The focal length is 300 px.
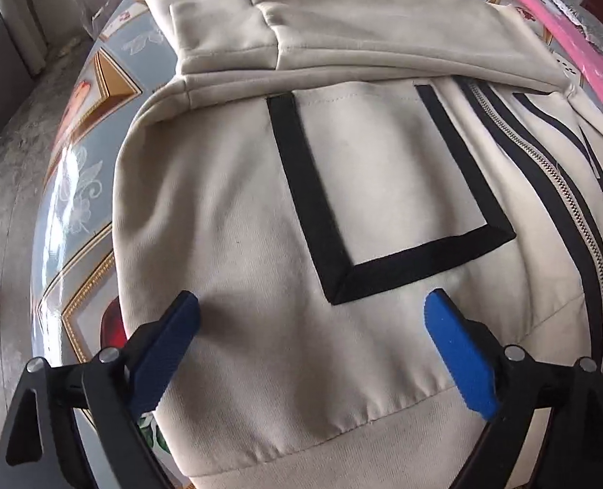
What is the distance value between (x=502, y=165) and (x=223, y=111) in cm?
17.7

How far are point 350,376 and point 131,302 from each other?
0.308ft

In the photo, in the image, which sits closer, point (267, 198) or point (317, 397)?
point (317, 397)

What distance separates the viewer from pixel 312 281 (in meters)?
0.13

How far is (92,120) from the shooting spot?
0.15 metres

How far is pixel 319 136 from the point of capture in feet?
0.50

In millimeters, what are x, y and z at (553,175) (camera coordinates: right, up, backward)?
(162, 40, -136)

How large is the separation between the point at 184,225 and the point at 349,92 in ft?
0.40

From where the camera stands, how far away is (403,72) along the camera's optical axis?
173 mm

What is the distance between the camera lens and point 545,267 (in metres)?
0.13

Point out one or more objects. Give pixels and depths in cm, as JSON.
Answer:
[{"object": "ribbed hem", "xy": [310, 462], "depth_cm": 9.4}, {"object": "cream zip jacket", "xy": [359, 176], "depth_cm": 14.3}, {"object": "glossy patterned cloth", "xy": [83, 176], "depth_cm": 13.9}]

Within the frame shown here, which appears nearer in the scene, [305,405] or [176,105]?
[305,405]

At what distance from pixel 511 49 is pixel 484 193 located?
9.16 inches

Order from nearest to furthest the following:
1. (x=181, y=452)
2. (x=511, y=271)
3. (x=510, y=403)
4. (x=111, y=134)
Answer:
(x=510, y=403), (x=181, y=452), (x=511, y=271), (x=111, y=134)

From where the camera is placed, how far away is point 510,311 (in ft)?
0.38

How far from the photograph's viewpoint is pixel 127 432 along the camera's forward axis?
0.05 meters

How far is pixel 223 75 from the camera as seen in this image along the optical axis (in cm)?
15.0

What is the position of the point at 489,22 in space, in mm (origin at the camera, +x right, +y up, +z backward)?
(233, 267, -232)
